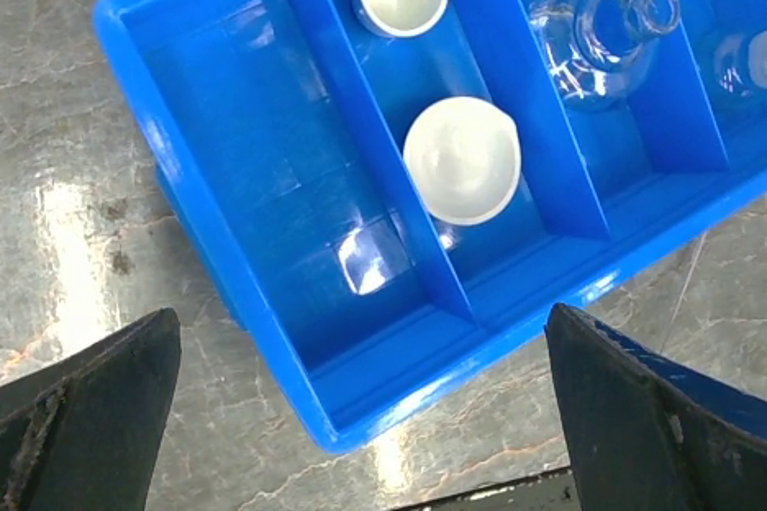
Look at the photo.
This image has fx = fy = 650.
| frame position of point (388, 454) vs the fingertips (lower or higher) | lower |
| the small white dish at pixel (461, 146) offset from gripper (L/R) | right 5 centimetres |
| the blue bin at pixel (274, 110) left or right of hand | left |
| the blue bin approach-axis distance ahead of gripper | 18 centimetres |
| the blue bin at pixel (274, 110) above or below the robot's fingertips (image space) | above |
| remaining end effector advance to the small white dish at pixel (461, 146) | 17 centimetres |
